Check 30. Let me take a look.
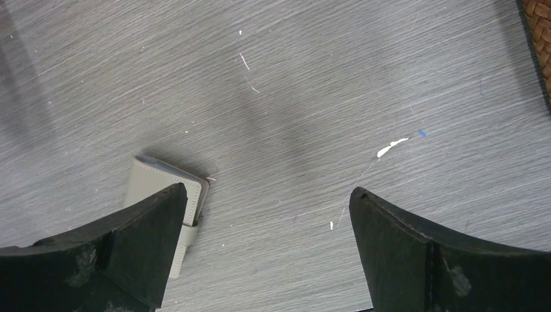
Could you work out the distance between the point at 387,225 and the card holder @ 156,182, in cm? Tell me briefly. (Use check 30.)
Roughly 21.2 cm.
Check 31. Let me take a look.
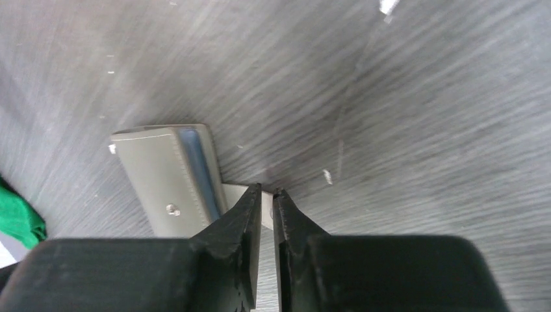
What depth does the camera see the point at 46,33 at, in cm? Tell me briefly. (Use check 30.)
About 26.8 cm from the camera.
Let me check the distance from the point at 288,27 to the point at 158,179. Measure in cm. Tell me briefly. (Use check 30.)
That's roughly 17.5 cm.
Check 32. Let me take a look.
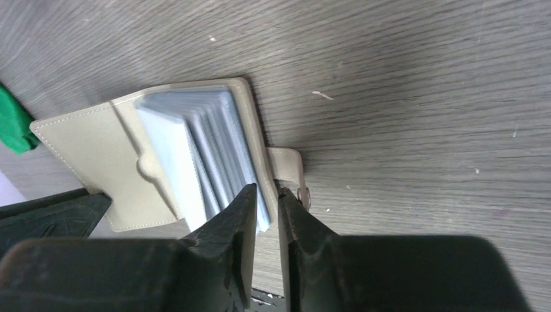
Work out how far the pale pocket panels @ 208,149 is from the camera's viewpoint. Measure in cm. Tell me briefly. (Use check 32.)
Looks like 14.2 cm.
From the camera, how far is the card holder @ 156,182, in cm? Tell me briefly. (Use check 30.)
Close to 25.4 cm.
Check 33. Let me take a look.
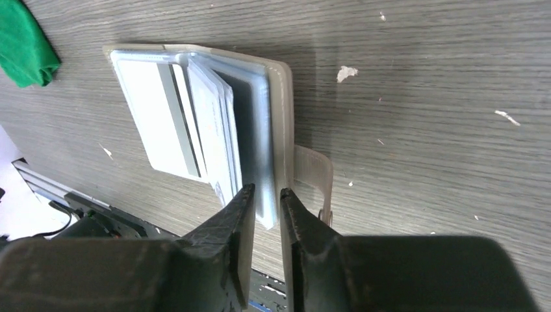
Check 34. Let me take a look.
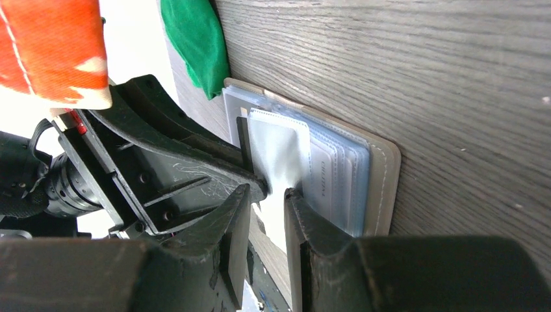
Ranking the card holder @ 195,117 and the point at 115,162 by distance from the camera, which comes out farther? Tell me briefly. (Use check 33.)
It's the point at 115,162.
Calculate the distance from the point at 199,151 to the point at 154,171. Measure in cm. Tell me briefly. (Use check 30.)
Estimated: 4.4 cm.
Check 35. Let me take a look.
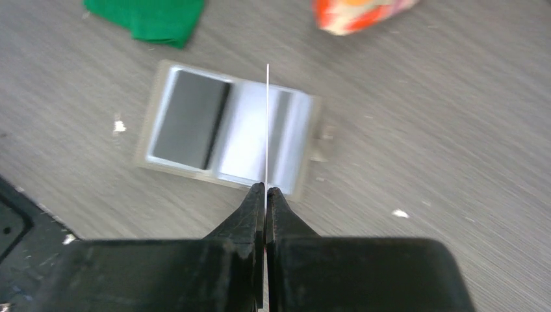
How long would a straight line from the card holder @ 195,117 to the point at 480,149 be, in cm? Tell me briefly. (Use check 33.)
Just about 15.0 cm.
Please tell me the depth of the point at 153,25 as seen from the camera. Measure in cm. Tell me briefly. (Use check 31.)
Approximately 15.9 cm.
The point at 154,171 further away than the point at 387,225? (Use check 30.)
yes
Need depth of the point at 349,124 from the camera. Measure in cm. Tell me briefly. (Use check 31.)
12.9 cm from the camera.
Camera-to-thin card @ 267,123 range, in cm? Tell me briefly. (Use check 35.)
Looks like 25.5 cm.
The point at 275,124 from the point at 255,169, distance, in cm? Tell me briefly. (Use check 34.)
Straight line: 4.0 cm.
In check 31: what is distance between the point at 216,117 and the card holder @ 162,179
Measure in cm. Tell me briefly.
Around 5.0 cm.
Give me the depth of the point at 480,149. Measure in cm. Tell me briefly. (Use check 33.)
Somewhere near 11.6 cm.
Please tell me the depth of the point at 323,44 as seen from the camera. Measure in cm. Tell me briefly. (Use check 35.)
Approximately 28.4 cm.
